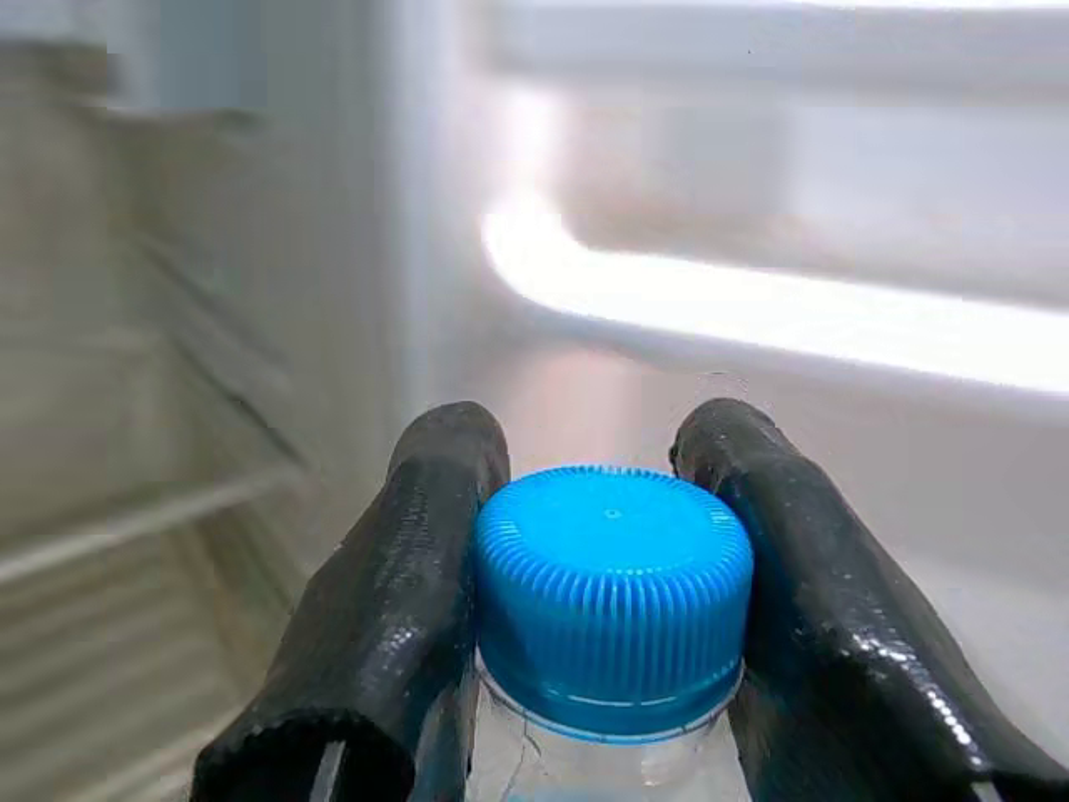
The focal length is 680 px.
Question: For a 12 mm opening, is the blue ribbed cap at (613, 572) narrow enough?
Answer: no

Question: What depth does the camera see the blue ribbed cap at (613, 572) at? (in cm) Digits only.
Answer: 6

